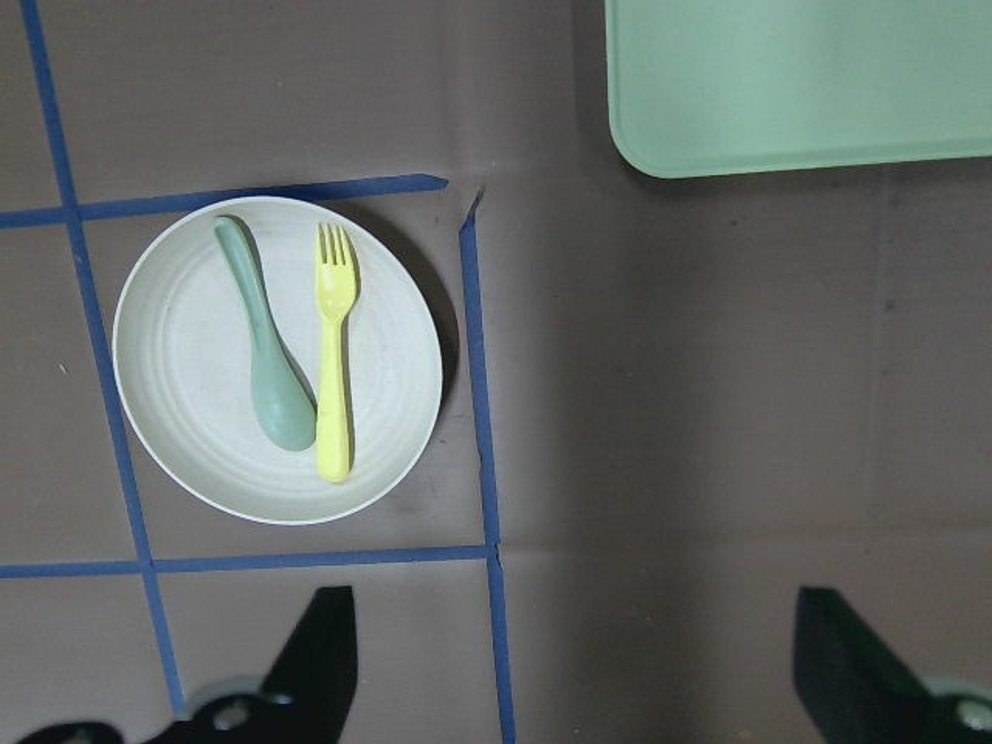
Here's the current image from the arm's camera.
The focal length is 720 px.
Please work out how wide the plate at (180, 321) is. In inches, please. 7.8 inches
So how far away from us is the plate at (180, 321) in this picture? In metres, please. 0.446 metres
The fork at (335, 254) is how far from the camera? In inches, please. 16.7 inches
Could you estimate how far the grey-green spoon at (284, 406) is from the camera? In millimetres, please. 448 millimetres
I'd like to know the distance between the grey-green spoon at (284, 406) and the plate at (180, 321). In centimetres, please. 8.3 centimetres
